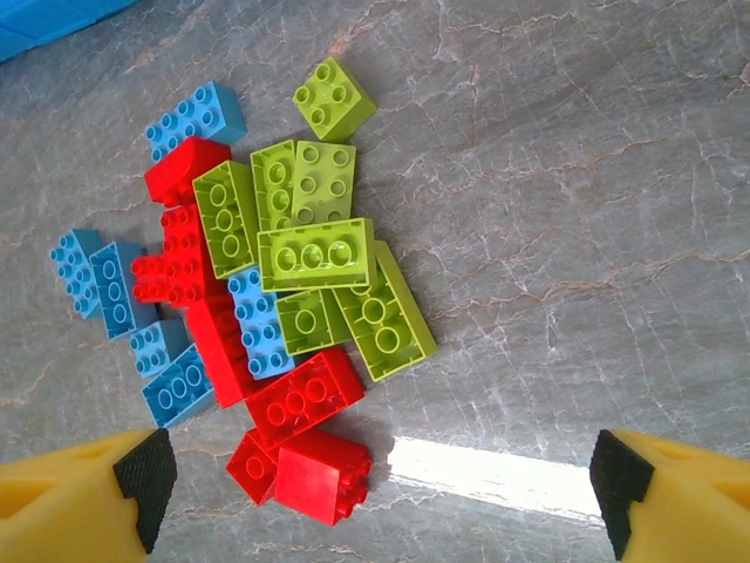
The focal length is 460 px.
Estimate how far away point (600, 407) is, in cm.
20.4
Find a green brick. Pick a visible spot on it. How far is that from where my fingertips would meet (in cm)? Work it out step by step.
Where the fingertips would meet: at (381, 450), depth ≈ 9.3 cm
Green brick: at (383, 317), depth ≈ 22.8 cm
Ahead = object depth - fingertip depth = 22.8 - 9.3 = 13.5 cm
Right of the fingertips ≈ 0.2 cm
Down from the fingertips ≈ -1.6 cm
Total distance = √(ahead² + right² + down²) = √(13.5² + 0.2² + (-1.6)²) = 13.6 cm
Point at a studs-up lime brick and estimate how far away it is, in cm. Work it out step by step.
Location: (332, 100)
Edges: (308, 79), (357, 128)
Size in the image = √((357 - 308)² + (128 - 79)²) = 69 px
Physical size ≈ 3.7 cm
Distance from the camera = focal length × physical size / size in the image = 460 × 3.7 / 69 = 24.7 cm
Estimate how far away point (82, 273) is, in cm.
33.2
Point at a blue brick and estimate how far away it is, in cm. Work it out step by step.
Location: (125, 316)
Edges: (113, 242), (134, 331)
Size in the image = √((134 - 113)² + (331 - 242)²) = 91 px
Physical size ≈ 6.4 cm
Distance from the camera = focal length × physical size / size in the image = 460 × 6.4 / 91 = 32.4 cm
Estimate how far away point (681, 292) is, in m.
0.190
